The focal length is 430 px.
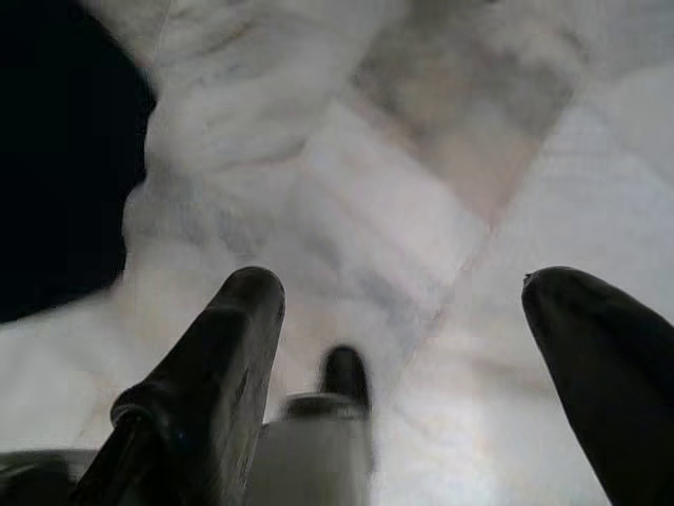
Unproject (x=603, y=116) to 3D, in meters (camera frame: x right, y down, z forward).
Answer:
(0.370, -0.182, 0.587)

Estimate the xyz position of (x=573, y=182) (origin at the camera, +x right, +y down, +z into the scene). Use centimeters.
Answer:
(32.7, -9.0, 58.7)

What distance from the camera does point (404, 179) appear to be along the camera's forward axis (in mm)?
615

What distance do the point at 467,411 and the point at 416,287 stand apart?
7.29 inches

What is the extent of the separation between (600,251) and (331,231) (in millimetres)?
373

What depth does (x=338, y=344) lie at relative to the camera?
0.62 meters

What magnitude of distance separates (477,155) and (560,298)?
0.56m

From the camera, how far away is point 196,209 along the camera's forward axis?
65.2cm

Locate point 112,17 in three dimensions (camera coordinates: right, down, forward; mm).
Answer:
(-388, -396, 728)

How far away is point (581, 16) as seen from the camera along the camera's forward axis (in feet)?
1.96

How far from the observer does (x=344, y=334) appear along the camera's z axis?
61.4cm

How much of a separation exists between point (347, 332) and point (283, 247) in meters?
0.15

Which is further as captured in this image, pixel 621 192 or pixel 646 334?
pixel 621 192

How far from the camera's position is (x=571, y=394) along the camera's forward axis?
86 millimetres

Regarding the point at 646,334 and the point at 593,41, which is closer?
the point at 646,334

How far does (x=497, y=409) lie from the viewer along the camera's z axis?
583 millimetres

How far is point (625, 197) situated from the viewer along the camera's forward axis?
578 millimetres

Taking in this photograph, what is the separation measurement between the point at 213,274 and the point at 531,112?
1.702ft

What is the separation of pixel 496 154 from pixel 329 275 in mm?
295

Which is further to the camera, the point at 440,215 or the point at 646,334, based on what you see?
the point at 440,215

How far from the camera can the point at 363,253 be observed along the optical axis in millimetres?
616
